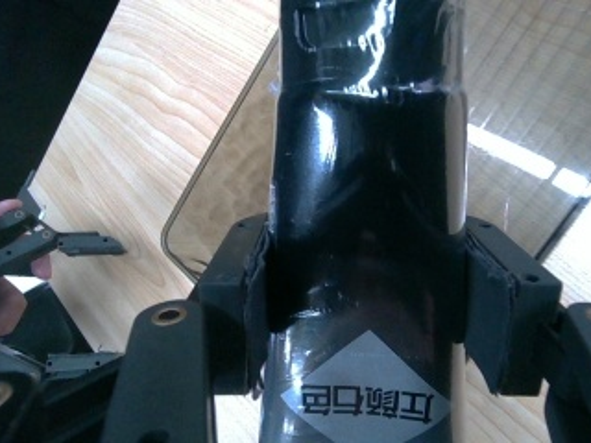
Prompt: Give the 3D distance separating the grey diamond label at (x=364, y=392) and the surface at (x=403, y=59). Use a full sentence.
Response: A straight line from the grey diamond label at (x=364, y=392) to the surface at (x=403, y=59) would be 2.5 inches long.

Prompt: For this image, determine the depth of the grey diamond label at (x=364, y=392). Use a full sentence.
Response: Measured from the camera, the grey diamond label at (x=364, y=392) is 3.0 inches away.

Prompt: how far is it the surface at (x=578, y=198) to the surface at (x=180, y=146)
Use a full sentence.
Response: Measured point to point, the surface at (x=578, y=198) and the surface at (x=180, y=146) are 10.9 inches apart.

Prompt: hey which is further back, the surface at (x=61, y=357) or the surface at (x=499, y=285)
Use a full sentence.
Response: Between the surface at (x=61, y=357) and the surface at (x=499, y=285), the one lying at greater depth is the surface at (x=61, y=357).

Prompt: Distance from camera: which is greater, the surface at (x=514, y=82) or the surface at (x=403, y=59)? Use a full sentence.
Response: From the camera's viewpoint, the farther of the surface at (x=514, y=82) and the surface at (x=403, y=59) is the surface at (x=514, y=82).

